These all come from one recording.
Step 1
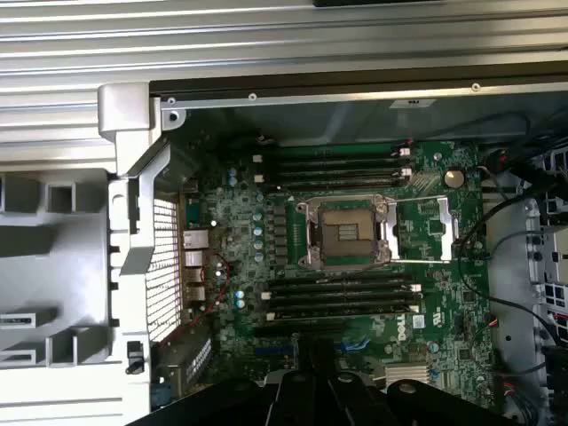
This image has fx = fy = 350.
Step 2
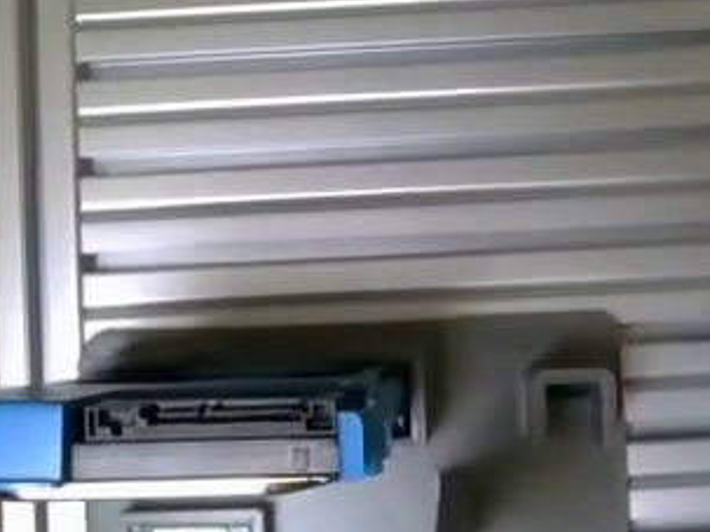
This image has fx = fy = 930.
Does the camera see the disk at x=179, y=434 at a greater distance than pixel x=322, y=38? nope
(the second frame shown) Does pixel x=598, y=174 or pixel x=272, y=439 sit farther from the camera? Between pixel x=598, y=174 and pixel x=272, y=439, the one lying at greater depth is pixel x=598, y=174.
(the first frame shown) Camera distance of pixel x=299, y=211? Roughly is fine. Looking through the camera, pixel x=299, y=211 is about 36 cm away.
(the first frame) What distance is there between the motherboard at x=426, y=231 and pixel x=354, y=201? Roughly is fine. The vector from the motherboard at x=426, y=231 to pixel x=354, y=201 has a length of 8 cm.
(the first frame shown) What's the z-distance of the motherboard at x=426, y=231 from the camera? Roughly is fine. The camera sees the motherboard at x=426, y=231 at a depth of 36 cm.
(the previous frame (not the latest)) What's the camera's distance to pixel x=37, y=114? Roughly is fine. The distance between the lens and pixel x=37, y=114 is 39 cm.
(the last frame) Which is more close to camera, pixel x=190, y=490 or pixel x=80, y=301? Between pixel x=190, y=490 and pixel x=80, y=301, the one closer to the camera is pixel x=190, y=490.
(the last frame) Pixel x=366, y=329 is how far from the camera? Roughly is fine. Looking through the camera, pixel x=366, y=329 is about 38 cm away.
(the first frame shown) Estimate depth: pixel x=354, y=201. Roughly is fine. The camera sees pixel x=354, y=201 at a depth of 36 cm.
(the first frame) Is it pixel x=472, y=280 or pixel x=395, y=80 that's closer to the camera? In the depth comparison of pixel x=472, y=280 and pixel x=395, y=80, the closer one is pixel x=395, y=80.
